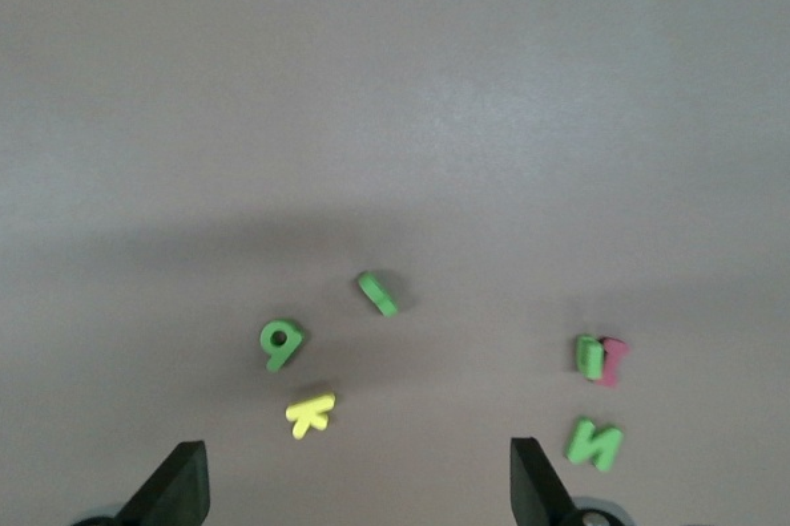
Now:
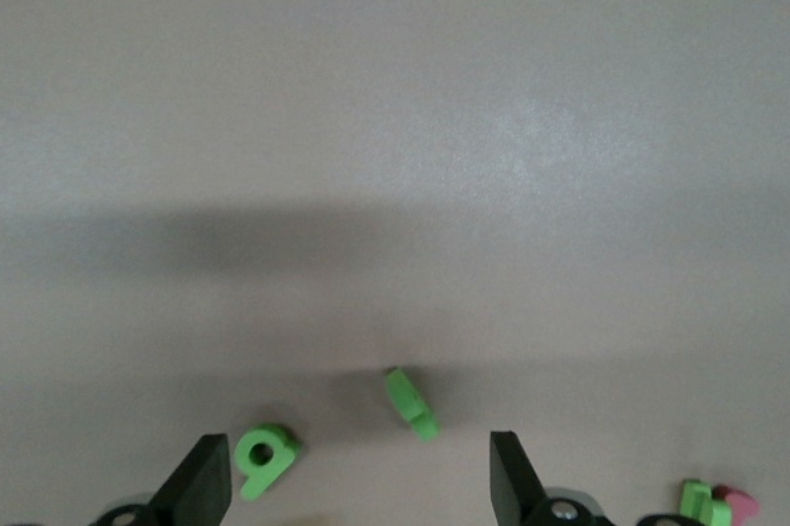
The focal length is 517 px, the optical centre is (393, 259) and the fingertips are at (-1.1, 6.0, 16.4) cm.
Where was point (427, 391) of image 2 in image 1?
[388, 286]
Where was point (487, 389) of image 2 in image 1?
[429, 282]
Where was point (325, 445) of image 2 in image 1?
[322, 331]
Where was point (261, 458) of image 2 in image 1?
[279, 342]
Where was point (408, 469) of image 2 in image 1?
[381, 343]
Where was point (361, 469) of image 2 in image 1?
[348, 346]
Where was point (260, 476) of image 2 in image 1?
[279, 354]
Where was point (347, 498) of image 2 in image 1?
[341, 368]
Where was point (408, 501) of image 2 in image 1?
[384, 366]
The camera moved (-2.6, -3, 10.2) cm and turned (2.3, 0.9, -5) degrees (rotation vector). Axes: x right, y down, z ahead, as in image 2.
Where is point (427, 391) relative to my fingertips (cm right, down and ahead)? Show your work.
Same point in image 1: (388, 286)
Lens distortion: small
With the camera's turn undone = (388, 286) rotated by (-2.3, -0.9, 5) degrees = (377, 306)
Parallax in y = 306 - 391 = -85 px
Pixels from centre = 306 - 259 = 47 px
Depth = (focal length × move down - pixels from centre × move ahead) / parallax = (517 × (-3) - 47 × 10.2) / (-85) = (-1551 - 479.4) / (-85) = -2030.4 / (-85) = 23.9 cm
Right of the camera = (x - centre x) × depth / focal length = (427 - 393) × 23.9 / 517 = 1.6 cm
Down from the camera = (y - centre y) × depth / focal length = (391 - 259) × 23.9 / 517 = 6.1 cm
Offset = (right, down, depth) - fingertips = (1.6, 6.1, 23.9) - (-1.1, 6.0, 16.4) = (2.7, 0.1, 7.5) cm
Between the fingers? no
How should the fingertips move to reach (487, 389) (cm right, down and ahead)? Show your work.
Same point in image 1: (429, 282)
Lens distortion: small
With the camera's turn undone = (429, 282) rotated by (-2.3, -0.9, 5) degrees = (418, 305)
Parallax in y = 305 - 389 = -84 px
Pixels from centre = 305 - 259 = 46 px
Depth = (focal length × move down - pixels from centre × move ahead) / parallax = (517 × (-3) - 46 × 10.2) / (-84) = (-1551 - 469.2) / (-84) = -2020.2 / (-84) = 24.1 cm
Right of the camera = (x - centre x) × depth / focal length = (487 - 393) × 24.1 / 517 = 4.4 cm
Down from the camera = (y - centre y) × depth / focal length = (389 - 259) × 24.1 / 517 = 6.1 cm
Offset = (right, down, depth) - fingertips = (4.4, 6.1, 24.1) - (-1.1, 6.0, 16.4) = (5.5, 0.1, 7.7) cm
Between the fingers? no
